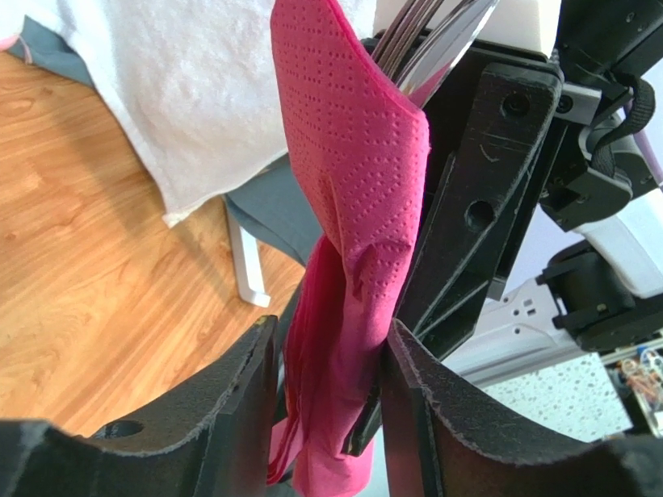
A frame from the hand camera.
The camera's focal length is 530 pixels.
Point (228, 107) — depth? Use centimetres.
53.5
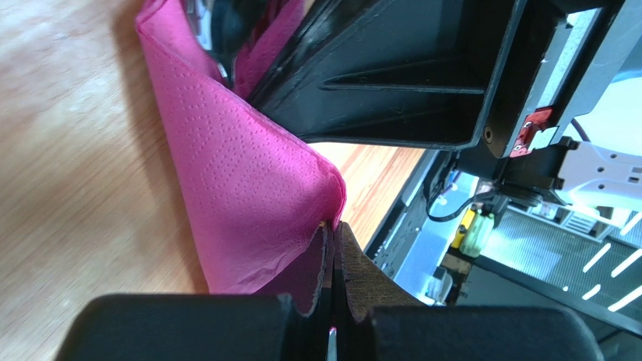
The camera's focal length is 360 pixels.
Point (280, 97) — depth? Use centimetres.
11.1
